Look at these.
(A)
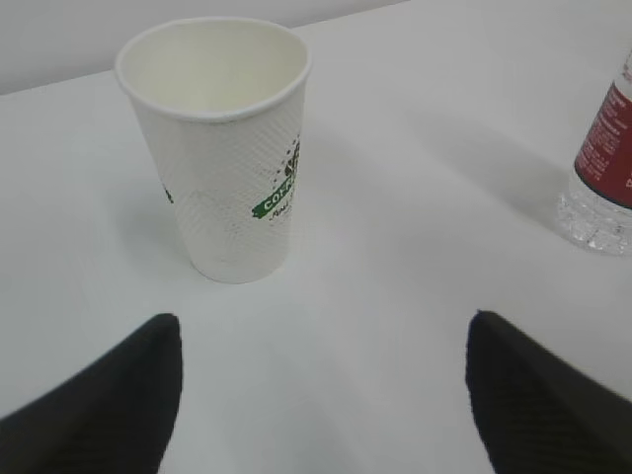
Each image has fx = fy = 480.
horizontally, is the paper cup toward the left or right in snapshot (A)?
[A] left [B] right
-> [A] left
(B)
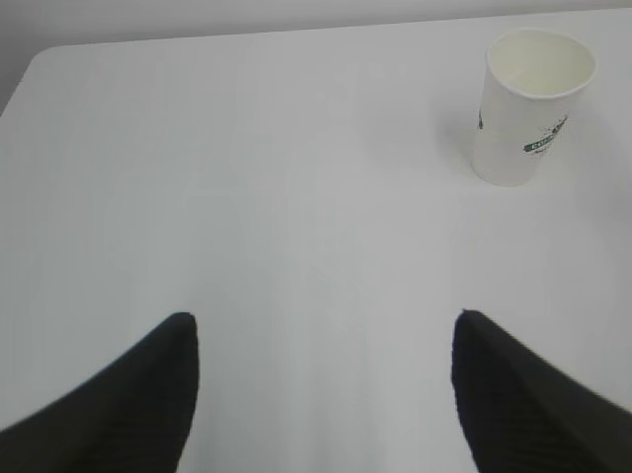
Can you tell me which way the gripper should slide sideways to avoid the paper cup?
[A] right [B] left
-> [B] left
